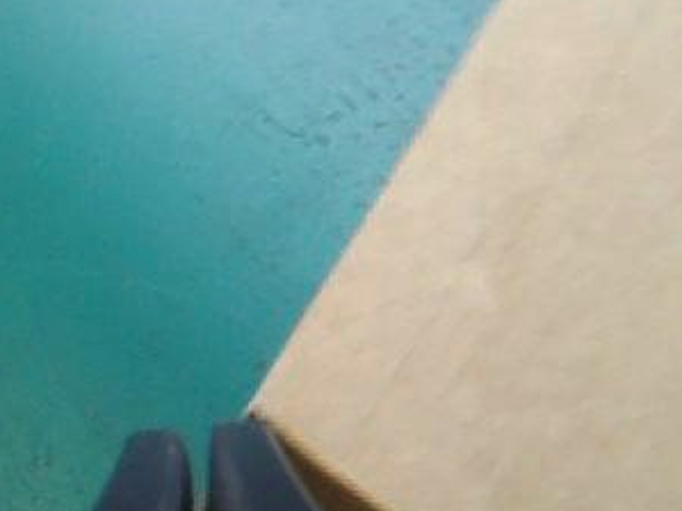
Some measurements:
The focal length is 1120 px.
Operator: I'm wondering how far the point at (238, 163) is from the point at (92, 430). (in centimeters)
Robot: 13.7
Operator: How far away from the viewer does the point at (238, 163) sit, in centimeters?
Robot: 50.8
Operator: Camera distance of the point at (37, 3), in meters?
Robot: 0.582
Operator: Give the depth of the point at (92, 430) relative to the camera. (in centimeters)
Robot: 49.8
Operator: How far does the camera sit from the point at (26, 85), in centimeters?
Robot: 56.9
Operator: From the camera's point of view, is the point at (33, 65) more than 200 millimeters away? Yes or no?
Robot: yes
